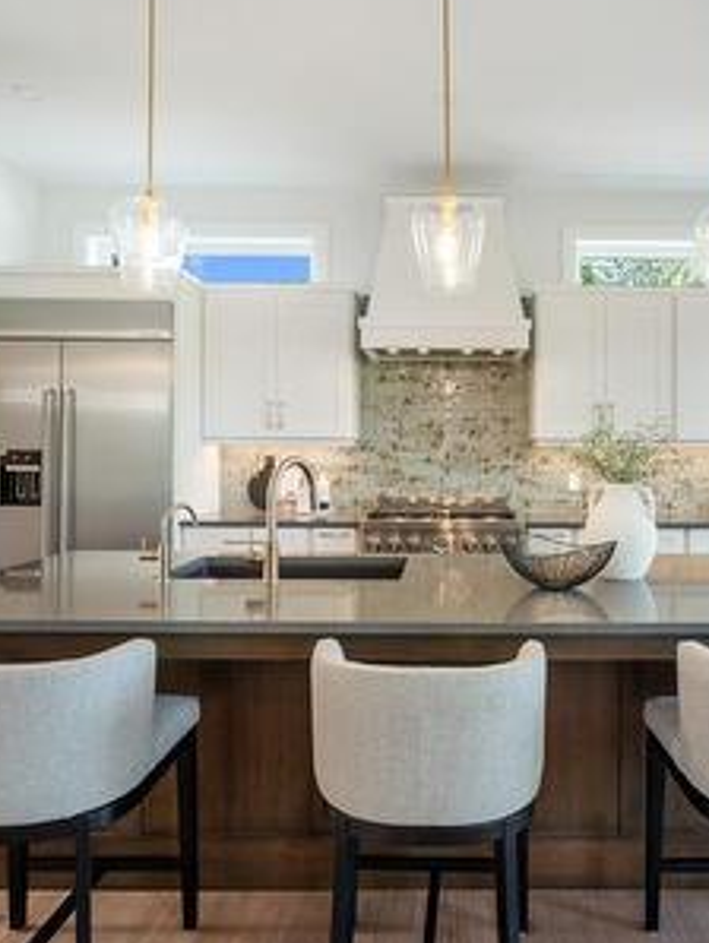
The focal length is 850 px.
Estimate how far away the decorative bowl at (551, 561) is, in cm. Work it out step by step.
Edge pixels: (500, 550), (612, 556)
Actual span ~ 30.7 cm
Span in the image = sqrt((612 - 500)**2 + (556 - 550)**2) = 112 px
Distance = focal length * actual span / span in the image = 850 * 30.7 / 112 = 233.0 cm
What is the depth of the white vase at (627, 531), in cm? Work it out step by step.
Edge pixels: (620, 483), (620, 581)
Actual span ~ 29.4 cm
Span in the image = 581 - 483 = 98 px
Distance = focal length * actual span / span in the image = 850 * 29.4 / 98 = 255.0 cm
